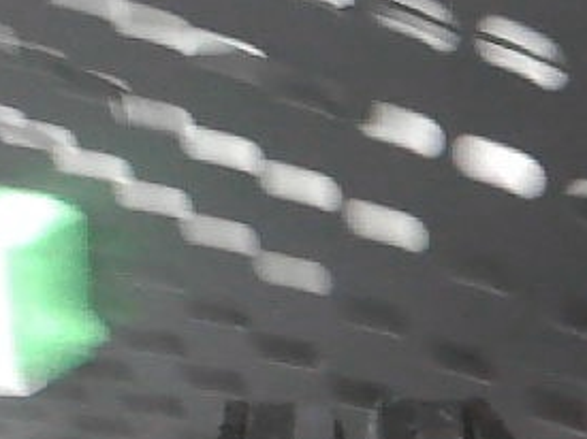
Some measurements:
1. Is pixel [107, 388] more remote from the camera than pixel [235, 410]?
yes
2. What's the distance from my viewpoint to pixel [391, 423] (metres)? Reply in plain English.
Pixel [391, 423] sits about 0.100 m away.
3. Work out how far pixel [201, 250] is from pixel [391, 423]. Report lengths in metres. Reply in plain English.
approx 0.102 m
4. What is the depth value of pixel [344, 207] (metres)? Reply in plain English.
Roughly 0.170 m.
